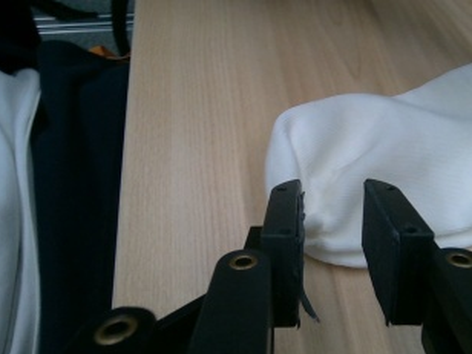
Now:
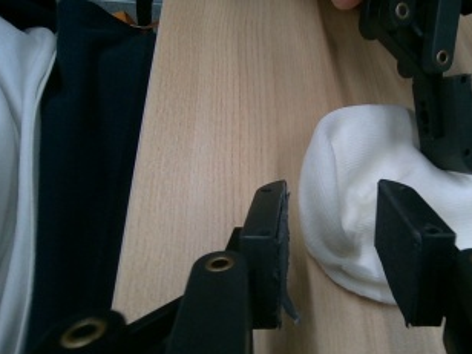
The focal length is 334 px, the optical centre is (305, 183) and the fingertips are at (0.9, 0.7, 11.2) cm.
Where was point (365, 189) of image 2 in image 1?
[327, 175]
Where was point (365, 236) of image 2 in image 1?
[333, 218]
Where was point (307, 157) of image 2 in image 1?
[269, 153]
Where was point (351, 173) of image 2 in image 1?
[311, 165]
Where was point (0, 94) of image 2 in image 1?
[1, 135]
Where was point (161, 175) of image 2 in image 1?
[145, 183]
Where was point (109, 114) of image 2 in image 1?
[94, 140]
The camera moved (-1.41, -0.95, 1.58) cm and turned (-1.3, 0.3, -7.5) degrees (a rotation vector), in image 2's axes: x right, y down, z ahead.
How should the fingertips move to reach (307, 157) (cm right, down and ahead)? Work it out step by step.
Same point in image 1: (269, 153)
Lens distortion: small
With the camera's turn undone = (269, 153) rotated by (1.3, -0.3, 7.5) degrees = (272, 141)
Shift in x = 272 - 307 = -35 px
Pixels from centre = 272 - 305 = -33 px
Depth = (focal length × move right - pixels from centre × move ahead) / shift = (334 × (-1.41) - (-33) × 1.58) / (-35) = (-470.94 - (-52.14)) / (-35) = -418.8 / (-35) = 12.0 cm
Right of the camera = (x - centre x) × depth / focal length = (307 - 305) × 12.0 / 334 = 0.1 cm
Down from the camera = (y - centre y) × depth / focal length = (157 - 183) × 12.0 / 334 = -0.9 cm
Offset = (right, down, depth) - fingertips = (0.1, -0.9, 12.0) - (0.9, 0.7, 11.2) = (-0.8, -1.6, 0.8) cm
Between the fingers? maybe
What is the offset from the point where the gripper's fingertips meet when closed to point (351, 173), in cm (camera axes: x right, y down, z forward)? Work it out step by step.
Same point in image 1: (311, 165)
Lens distortion: small
With the camera's turn undone = (311, 165) rotated by (1.3, -0.3, 7.5) degrees = (312, 158)
Shift in x = 312 - 351 = -39 px
Pixels from centre = 312 - 305 = 7 px
Depth = (focal length × move right - pixels from centre × move ahead) / shift = (334 × (-1.41) - 7 × 1.58) / (-39) = (-470.94 - 11.06) / (-39) = -482 / (-39) = 12.4 cm
Right of the camera = (x - centre x) × depth / focal length = (351 - 305) × 12.4 / 334 = 1.7 cm
Down from the camera = (y - centre y) × depth / focal length = (173 - 183) × 12.4 / 334 = -0.4 cm
Offset = (right, down, depth) - fingertips = (1.7, -0.4, 12.4) - (0.9, 0.7, 11.2) = (0.8, -1.1, 1.2) cm
Between the fingers? maybe
